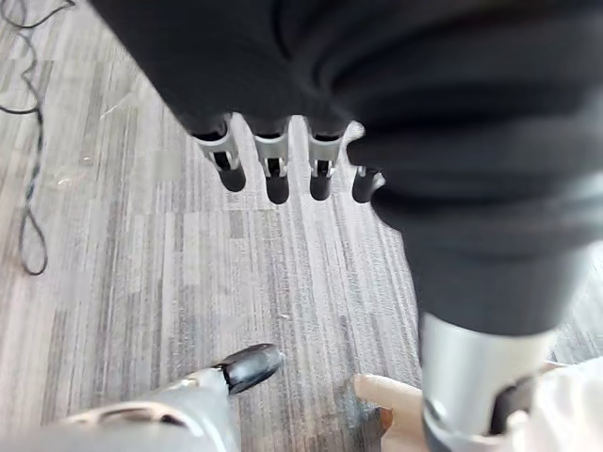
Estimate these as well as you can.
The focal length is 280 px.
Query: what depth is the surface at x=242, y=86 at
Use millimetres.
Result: 72
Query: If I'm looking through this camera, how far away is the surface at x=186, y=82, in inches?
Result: 2.9
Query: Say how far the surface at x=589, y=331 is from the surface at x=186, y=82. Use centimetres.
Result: 107.1
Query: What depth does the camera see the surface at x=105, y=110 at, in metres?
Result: 0.713
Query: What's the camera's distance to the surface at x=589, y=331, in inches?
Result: 29.4
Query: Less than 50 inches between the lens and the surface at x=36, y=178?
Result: yes
